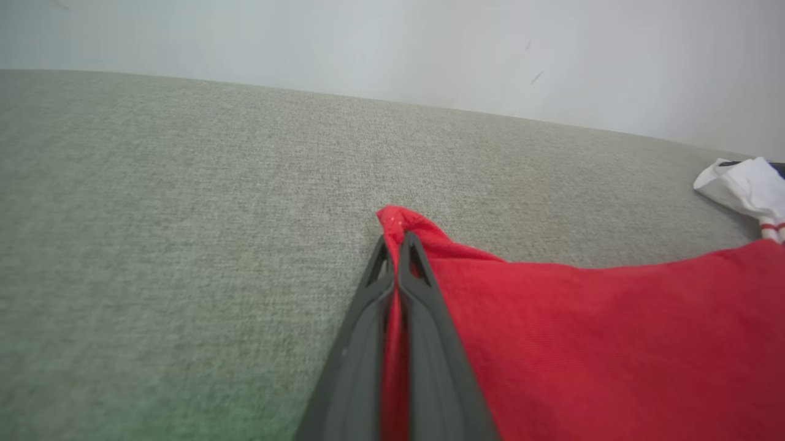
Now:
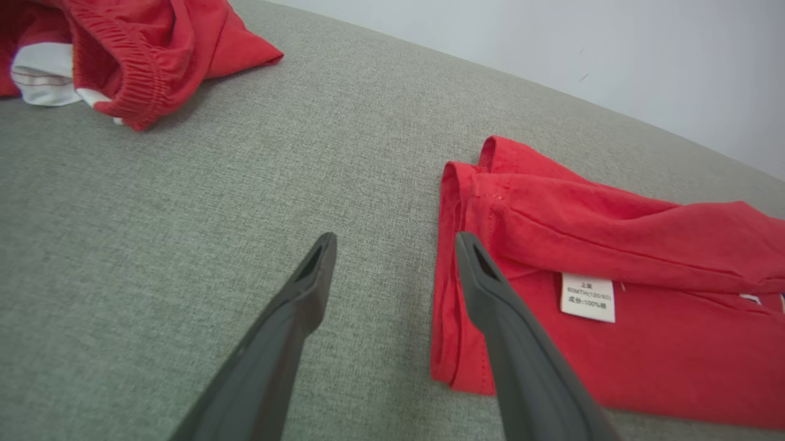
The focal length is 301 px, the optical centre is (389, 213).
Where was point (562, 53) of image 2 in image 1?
[507, 56]
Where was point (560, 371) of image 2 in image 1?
on the gripper
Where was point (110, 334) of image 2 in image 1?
out of view
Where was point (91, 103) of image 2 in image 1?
out of view
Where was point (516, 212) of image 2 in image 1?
moved
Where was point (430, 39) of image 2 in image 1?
[324, 64]
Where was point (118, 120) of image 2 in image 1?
out of view
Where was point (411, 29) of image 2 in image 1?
[294, 54]
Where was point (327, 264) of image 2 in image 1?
moved
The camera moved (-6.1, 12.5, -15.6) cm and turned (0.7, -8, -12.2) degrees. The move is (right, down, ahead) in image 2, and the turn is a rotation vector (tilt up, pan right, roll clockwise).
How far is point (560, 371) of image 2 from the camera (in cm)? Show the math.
In image 1: it moves with the camera, so can't triangulate
Depth ~ 5.7 cm
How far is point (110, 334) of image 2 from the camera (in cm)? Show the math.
In image 1: out of view, so can't triangulate
Depth ~ 10.5 cm
